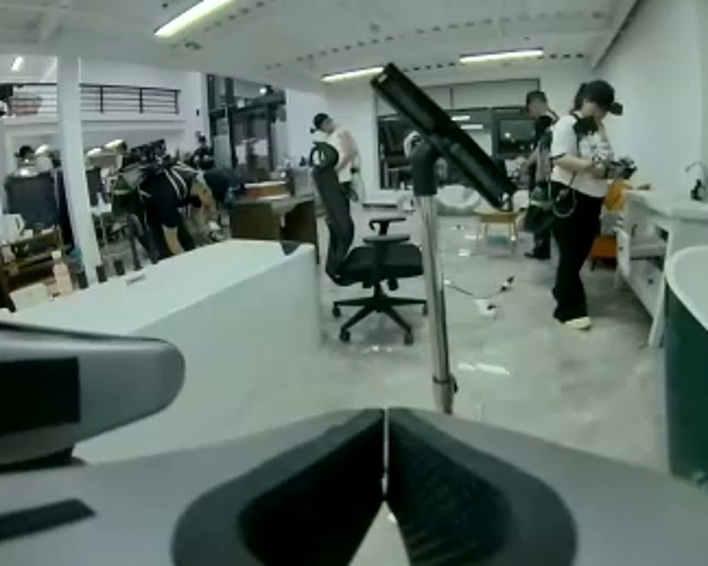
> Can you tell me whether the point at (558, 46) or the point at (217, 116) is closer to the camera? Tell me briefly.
The point at (558, 46) is nearer.
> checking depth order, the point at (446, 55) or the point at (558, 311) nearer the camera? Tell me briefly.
The point at (558, 311) is in front.
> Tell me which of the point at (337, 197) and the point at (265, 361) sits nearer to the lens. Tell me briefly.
The point at (265, 361) is closer.
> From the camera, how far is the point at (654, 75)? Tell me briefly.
It's 1.99 metres away.
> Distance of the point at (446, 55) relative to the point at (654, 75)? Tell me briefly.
Around 3.06 metres, point to point.
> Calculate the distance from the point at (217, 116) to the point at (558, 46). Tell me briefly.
5.29 metres
